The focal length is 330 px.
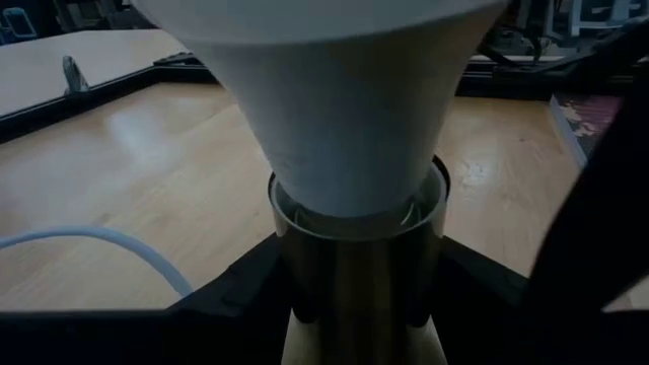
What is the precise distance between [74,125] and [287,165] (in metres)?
0.431

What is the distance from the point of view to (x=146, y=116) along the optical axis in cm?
38.5

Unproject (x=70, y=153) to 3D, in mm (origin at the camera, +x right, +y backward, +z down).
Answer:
(-249, -314, -31)

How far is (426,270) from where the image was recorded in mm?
79

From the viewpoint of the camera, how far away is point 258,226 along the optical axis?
196 mm

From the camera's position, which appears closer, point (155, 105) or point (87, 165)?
point (87, 165)

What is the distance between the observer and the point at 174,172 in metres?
0.262

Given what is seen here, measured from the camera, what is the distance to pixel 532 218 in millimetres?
174

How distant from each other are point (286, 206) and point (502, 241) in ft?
0.431

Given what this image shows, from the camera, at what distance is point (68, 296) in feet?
0.529

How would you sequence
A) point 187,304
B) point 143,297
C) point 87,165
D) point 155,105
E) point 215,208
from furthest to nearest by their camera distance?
point 155,105 > point 87,165 > point 215,208 > point 143,297 > point 187,304

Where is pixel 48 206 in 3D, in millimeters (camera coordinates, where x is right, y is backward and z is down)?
(-205, -238, 15)

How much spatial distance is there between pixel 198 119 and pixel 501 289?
0.358 m

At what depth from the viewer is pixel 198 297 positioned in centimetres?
6.2

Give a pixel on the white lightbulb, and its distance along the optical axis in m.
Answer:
(345, 112), 0.051 m

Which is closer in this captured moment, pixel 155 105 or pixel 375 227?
pixel 375 227

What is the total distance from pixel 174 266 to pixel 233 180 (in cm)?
8.4

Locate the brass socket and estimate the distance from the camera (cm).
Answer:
[355,274], 7.2 cm

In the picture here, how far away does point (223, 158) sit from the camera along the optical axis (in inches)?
10.90
